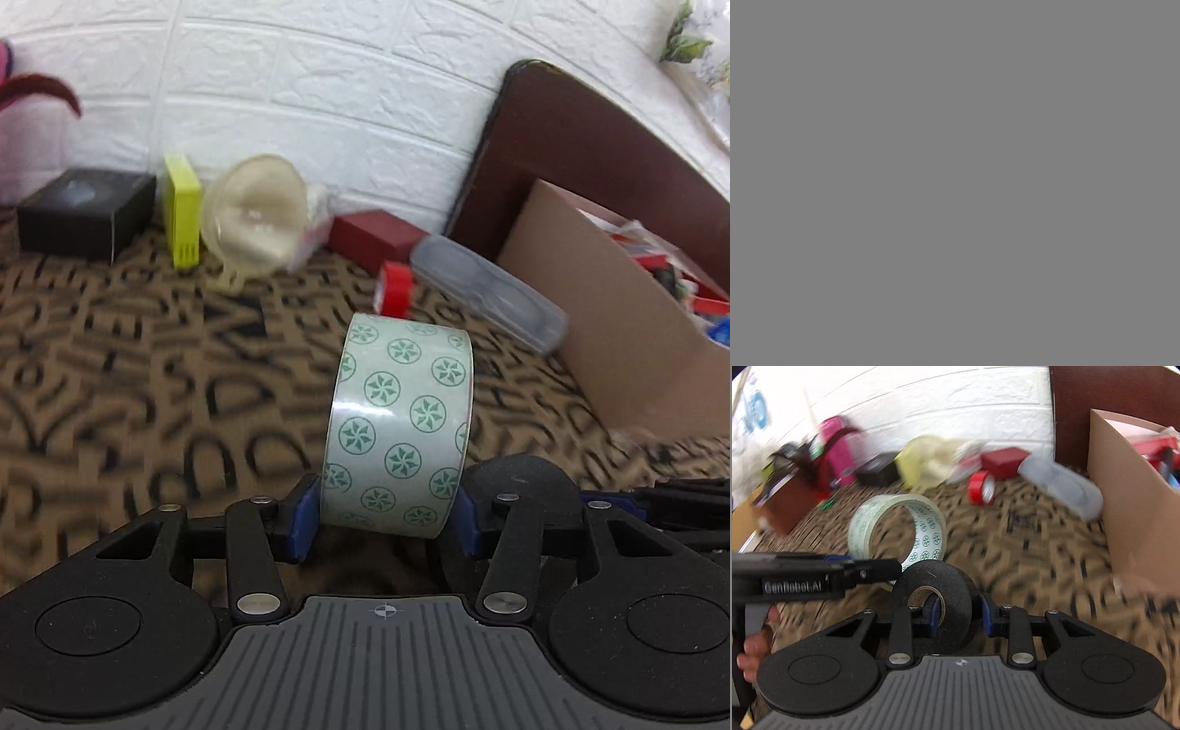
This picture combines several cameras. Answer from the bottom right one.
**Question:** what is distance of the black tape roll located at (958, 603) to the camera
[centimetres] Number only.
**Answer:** 12.2

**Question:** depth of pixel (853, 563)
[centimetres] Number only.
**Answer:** 13.9

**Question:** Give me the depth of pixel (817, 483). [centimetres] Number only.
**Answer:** 36.3

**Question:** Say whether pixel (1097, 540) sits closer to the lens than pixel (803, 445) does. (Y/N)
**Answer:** Y

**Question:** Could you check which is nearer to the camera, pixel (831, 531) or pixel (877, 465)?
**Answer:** pixel (831, 531)

